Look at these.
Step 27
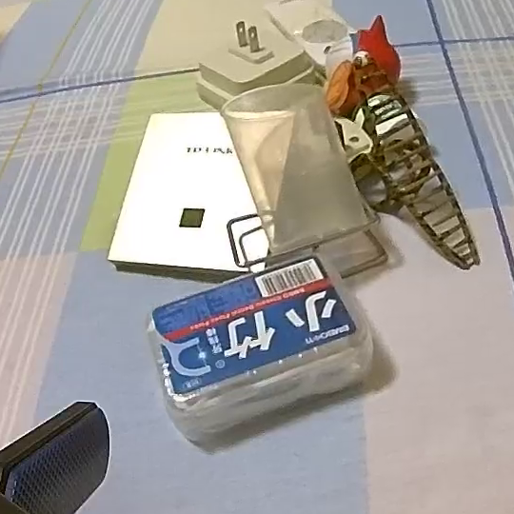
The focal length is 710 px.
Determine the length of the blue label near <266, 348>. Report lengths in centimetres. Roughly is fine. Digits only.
8
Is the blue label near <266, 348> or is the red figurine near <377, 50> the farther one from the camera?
red figurine
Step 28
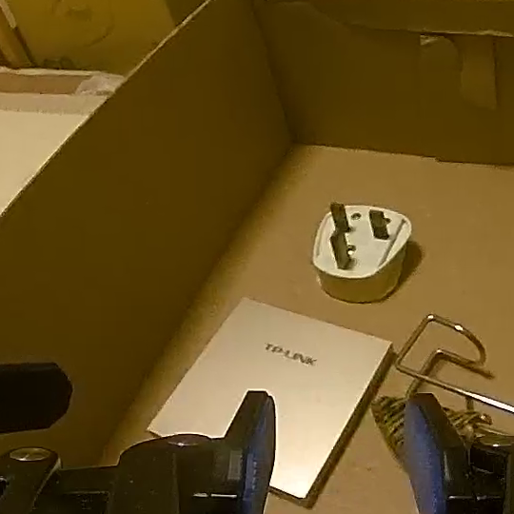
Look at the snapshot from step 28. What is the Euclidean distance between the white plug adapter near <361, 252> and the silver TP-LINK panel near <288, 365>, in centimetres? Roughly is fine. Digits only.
7
